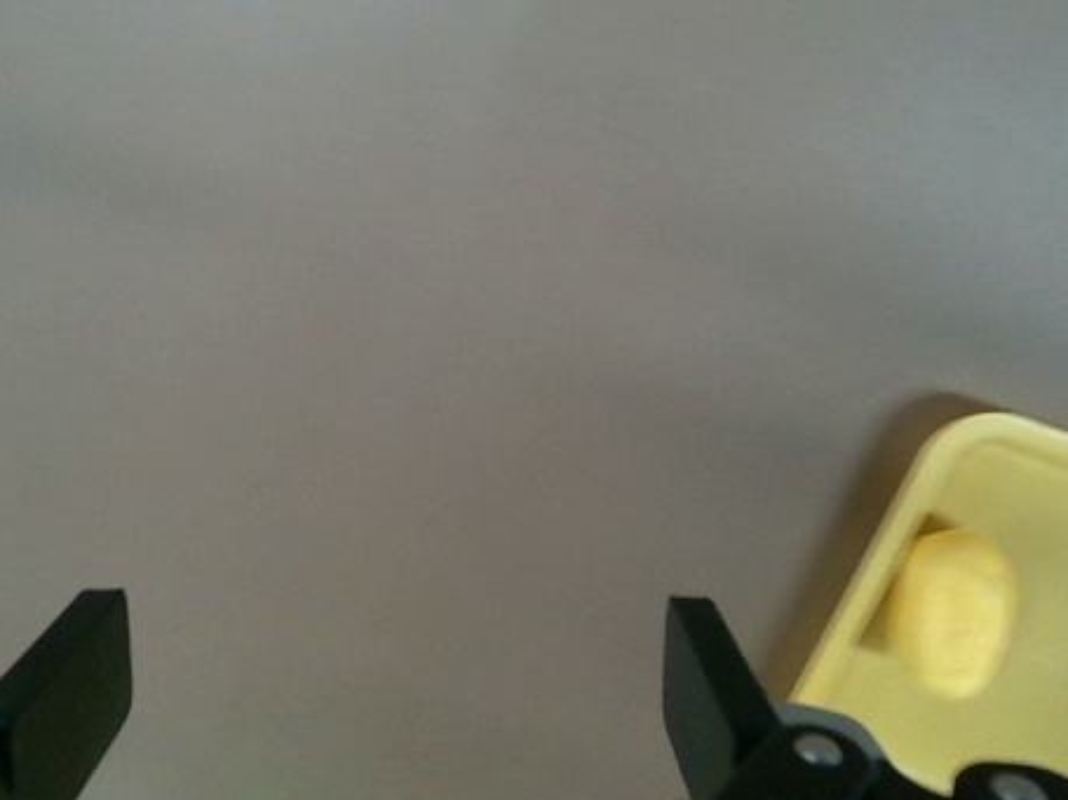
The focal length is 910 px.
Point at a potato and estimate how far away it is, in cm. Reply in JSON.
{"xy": [942, 611], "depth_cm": 48.1}
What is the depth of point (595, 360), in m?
0.51
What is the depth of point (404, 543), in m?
0.56
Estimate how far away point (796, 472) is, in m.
0.51
